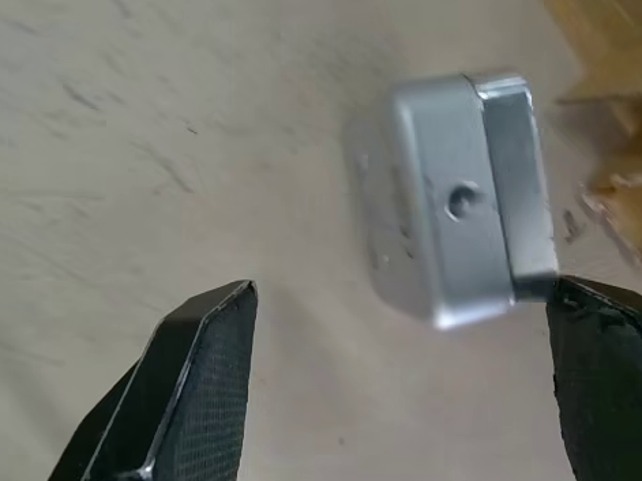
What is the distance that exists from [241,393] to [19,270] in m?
0.053

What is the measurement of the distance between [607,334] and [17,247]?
10.8 cm

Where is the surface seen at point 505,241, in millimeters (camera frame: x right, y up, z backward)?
(31, 0, -89)

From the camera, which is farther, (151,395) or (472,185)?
(472,185)

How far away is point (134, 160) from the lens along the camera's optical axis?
4.46 inches

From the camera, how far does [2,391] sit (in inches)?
4.26

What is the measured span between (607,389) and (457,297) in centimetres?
2.6

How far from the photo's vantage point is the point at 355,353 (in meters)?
0.119

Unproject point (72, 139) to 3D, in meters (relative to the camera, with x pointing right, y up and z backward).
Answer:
(-0.050, 0.020, -0.111)

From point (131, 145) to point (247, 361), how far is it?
51mm

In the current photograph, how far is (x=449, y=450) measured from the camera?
12.3cm

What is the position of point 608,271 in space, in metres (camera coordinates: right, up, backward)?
(0.072, -0.008, -0.131)

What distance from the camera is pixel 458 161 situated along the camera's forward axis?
0.089 metres

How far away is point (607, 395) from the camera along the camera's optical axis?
0.074 metres

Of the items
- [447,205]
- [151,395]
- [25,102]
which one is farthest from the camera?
[25,102]

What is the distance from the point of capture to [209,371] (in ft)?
0.244

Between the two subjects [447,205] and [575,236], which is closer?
[447,205]

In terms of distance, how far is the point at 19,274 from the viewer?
0.109m

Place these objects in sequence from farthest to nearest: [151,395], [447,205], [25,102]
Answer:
[25,102]
[447,205]
[151,395]

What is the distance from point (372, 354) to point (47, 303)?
6.8cm

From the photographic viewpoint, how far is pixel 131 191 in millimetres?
113

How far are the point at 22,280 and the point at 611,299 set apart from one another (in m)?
0.108
